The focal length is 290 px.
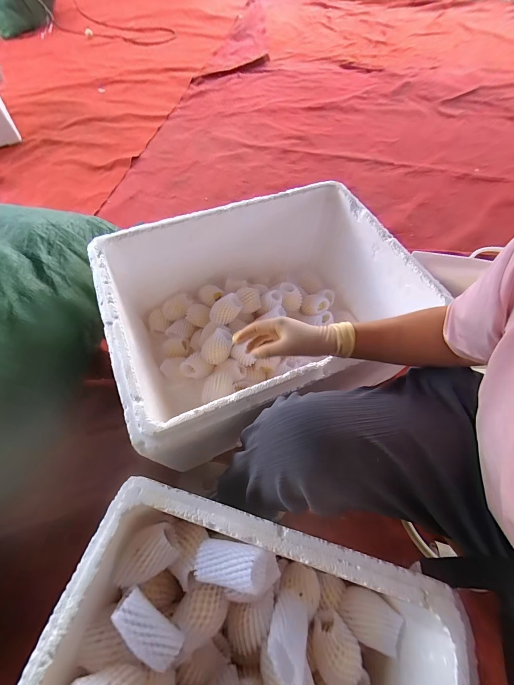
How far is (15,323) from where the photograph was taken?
1.697 feet

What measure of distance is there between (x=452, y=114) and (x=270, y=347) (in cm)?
219.9

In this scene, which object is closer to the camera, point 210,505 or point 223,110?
point 210,505

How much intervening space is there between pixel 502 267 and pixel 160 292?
0.649 metres

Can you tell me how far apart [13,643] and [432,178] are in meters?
1.953

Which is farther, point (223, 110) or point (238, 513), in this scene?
point (223, 110)

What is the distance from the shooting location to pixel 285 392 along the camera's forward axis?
0.431 m

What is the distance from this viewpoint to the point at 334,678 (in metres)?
0.385

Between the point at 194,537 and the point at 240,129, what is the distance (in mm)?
1723

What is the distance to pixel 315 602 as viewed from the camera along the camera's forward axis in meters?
0.412

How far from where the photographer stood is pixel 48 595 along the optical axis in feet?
1.907

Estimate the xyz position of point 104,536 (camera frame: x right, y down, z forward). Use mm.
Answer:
(-187, 238, 350)

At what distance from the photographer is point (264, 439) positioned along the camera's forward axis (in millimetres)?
307

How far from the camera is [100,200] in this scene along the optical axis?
1.178m

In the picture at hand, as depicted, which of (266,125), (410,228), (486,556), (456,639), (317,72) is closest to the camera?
(456,639)

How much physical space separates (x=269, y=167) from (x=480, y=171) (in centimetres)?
98.8

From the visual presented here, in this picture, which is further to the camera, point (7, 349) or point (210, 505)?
point (7, 349)

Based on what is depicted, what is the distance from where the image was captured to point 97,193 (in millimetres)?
1193

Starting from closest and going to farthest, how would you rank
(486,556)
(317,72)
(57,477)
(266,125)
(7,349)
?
(486,556) → (7,349) → (57,477) → (266,125) → (317,72)

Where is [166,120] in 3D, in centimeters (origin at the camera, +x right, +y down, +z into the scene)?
(-46.1, -112.8, 145.8)

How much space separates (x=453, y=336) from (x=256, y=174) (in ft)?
3.939

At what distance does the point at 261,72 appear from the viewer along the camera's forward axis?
6.074 feet

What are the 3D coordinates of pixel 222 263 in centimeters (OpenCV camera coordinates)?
(-8.9, -20.4, 74.4)
